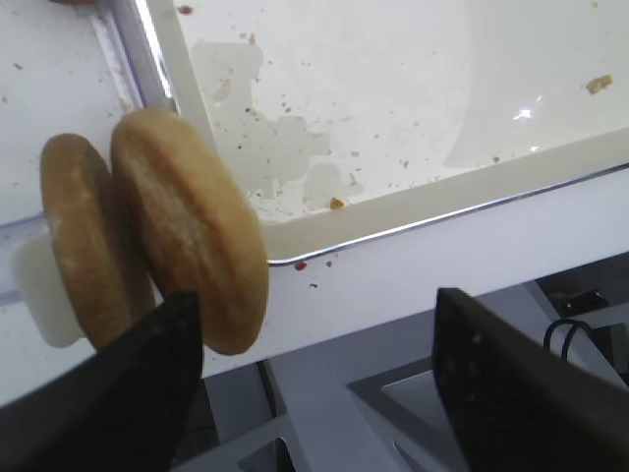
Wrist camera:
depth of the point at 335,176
About 23 centimeters.
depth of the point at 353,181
About 23 centimeters.
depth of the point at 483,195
About 22 centimeters.
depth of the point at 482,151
About 24 centimeters.
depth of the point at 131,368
About 8 centimeters.
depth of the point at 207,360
About 24 centimeters.
